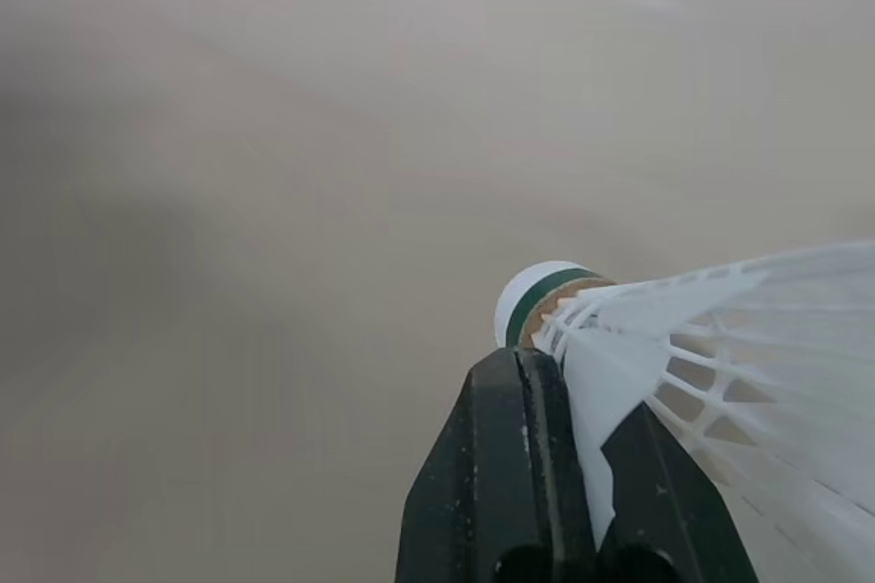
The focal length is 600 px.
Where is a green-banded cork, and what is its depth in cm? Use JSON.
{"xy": [532, 295], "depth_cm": 11.4}
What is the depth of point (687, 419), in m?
0.109
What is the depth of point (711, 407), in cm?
10.6
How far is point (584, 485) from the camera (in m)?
0.063
